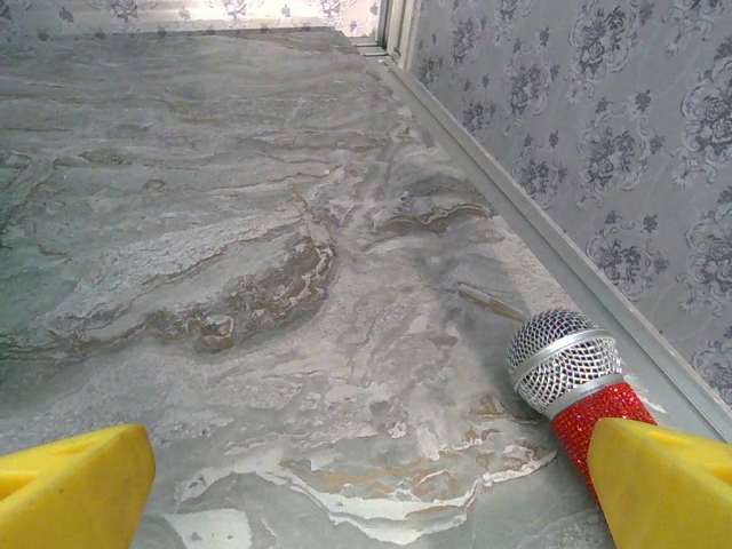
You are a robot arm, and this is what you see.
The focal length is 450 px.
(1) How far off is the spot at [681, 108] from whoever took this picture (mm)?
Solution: 289
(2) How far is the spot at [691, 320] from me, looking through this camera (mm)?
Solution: 312
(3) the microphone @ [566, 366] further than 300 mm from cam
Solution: No.
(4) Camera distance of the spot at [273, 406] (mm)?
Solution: 214
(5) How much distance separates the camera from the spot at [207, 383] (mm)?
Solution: 218
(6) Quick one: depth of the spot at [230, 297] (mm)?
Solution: 254
